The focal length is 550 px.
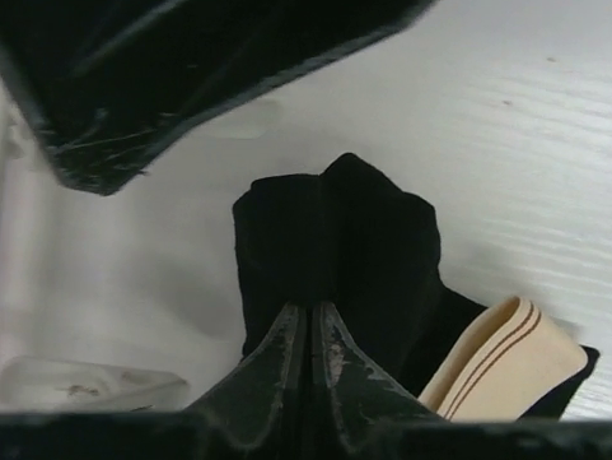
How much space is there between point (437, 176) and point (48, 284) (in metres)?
0.169

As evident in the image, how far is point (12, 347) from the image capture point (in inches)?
9.61

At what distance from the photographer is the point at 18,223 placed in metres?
0.241

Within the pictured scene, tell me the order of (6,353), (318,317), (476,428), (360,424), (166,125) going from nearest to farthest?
(476,428) → (360,424) → (166,125) → (318,317) → (6,353)

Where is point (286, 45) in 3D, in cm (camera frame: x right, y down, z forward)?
(-0.3, -2.8, 8.5)

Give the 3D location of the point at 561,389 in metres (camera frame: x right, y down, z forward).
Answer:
(0.086, 0.054, 0.182)

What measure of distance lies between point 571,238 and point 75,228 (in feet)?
0.646

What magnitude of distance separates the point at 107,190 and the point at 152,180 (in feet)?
0.377

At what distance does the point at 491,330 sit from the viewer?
17.5 cm

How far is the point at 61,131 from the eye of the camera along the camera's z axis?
0.095 metres

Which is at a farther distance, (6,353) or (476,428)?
(6,353)

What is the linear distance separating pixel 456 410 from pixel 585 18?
0.141 m

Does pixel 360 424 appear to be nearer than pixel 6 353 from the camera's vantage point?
Yes

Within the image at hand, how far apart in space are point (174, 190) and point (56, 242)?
59 mm

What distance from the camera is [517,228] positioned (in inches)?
7.74

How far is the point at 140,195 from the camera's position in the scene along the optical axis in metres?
0.228

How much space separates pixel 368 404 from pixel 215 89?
2.25 inches

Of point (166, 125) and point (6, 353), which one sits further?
point (6, 353)

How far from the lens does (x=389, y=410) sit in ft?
0.248

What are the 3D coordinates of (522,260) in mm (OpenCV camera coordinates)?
(78, 11, 197)

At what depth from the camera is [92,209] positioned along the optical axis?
23.3 centimetres

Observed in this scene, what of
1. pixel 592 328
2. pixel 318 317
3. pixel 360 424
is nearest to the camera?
pixel 360 424

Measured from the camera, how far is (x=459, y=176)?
200mm
